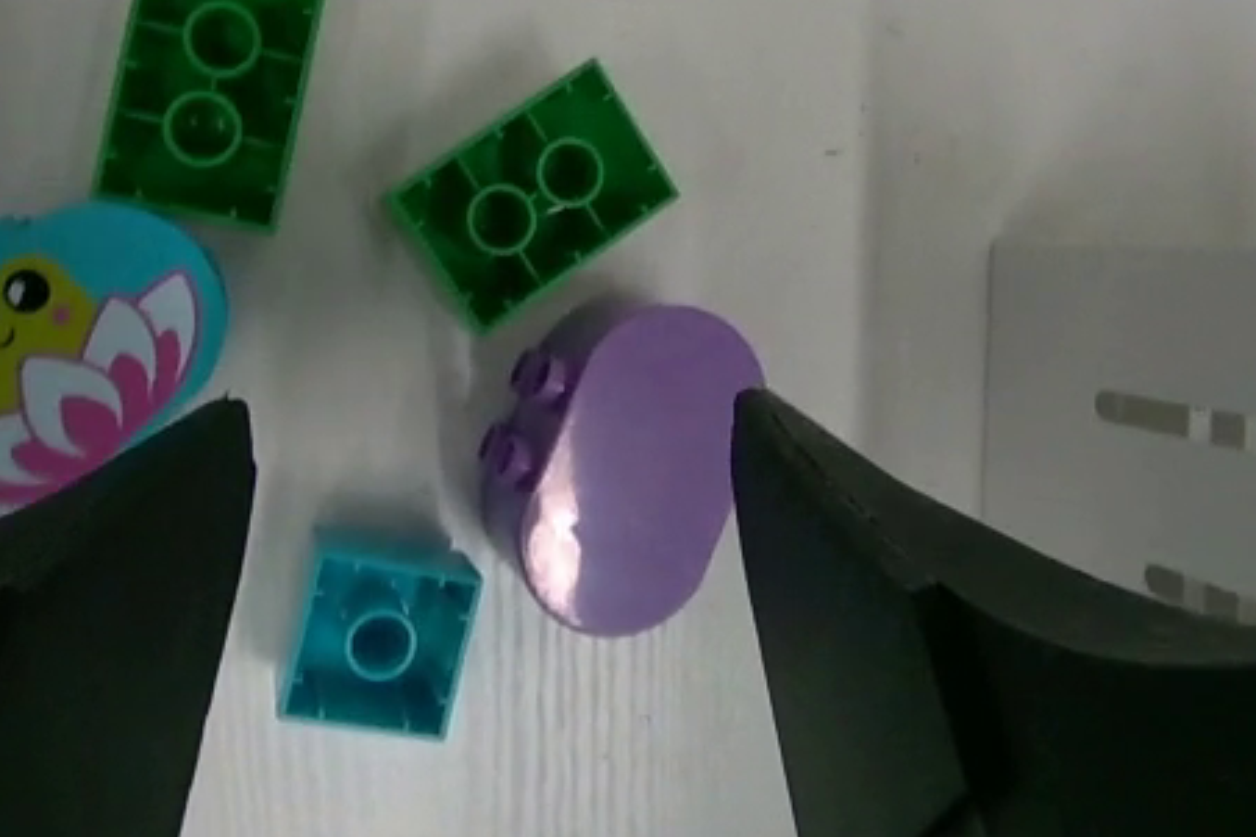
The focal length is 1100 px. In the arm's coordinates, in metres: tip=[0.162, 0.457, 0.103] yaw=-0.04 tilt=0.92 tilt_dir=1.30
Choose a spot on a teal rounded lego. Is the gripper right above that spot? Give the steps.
Teal rounded lego: at (34, 365)
Spot straight below the gripper: (400, 379)
Offset right in the image ≈ -0.064 m
Offset up in the image ≈ 0.006 m
Image right, in the arm's axes = (cos(yaw), sin(yaw)) = (cos(-0.04), sin(-0.04)) = (0.999, -0.040)
Image up, in the arm's axes = (-sin(yaw), cos(yaw)) = (0.040, 0.999)
Move = offset right * image right + offset up * image up = -0.064 * (0.999, -0.040) + 0.006 * (0.040, 0.999) = (-0.064, 0.009) m
Goal = tip + move = (0.162, 0.457) + (-0.064, 0.009) = (0.098, 0.466) m
Distance to move = sqrt((-0.064)^2 + 0.009^2) = 0.065 m
Lined up (within 0.02 m)? 0.065 >= 0.02, so no
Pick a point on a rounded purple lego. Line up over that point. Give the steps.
Rounded purple lego: at (609, 493)
Spot straight below the gripper: (400, 379)
Offset right in the image ≈ 0.033 m
Offset up in the image ≈ -0.020 m
Image right, in the arm's axes = (cos(yaw), sin(yaw)) = (cos(-0.04), sin(-0.04)) = (0.999, -0.040)
Image up, in the arm's axes = (-sin(yaw), cos(yaw)) = (0.040, 0.999)
Move = offset right * image right + offset up * image up = 0.033 * (0.999, -0.040) + (-0.020) * (0.040, 0.999) = (0.032, -0.021) m
Goal = tip + move = (0.162, 0.457) + (0.032, -0.021) = (0.194, 0.436) m
Distance to move = sqrt(0.032^2 + (-0.021)^2) = 0.038 m
Lined up to begin with (within 0.02 m)? 0.038 >= 0.02, so no
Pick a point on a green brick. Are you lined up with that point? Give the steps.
Green brick: at (220, 34)
Spot straight below the gripper: (400, 379)
Offset right in the image ≈ -0.035 m
Offset up in the image ≈ 0.064 m
Image right, in the arm's axes = (cos(yaw), sin(yaw)) = (cos(-0.04), sin(-0.04)) = (0.999, -0.040)
Image up, in the arm's axes = (-sin(yaw), cos(yaw)) = (0.040, 0.999)
Move = offset right * image right + offset up * image up = -0.035 * (0.999, -0.040) + 0.064 * (0.040, 0.999) = (-0.032, 0.065) m
Goal = tip + move = (0.162, 0.457) + (-0.032, 0.065) = (0.130, 0.522) m
Distance to move = sqrt((-0.032)^2 + 0.065^2) = 0.072 m
Lined up (within 0.02 m)? 0.072 >= 0.02, so no
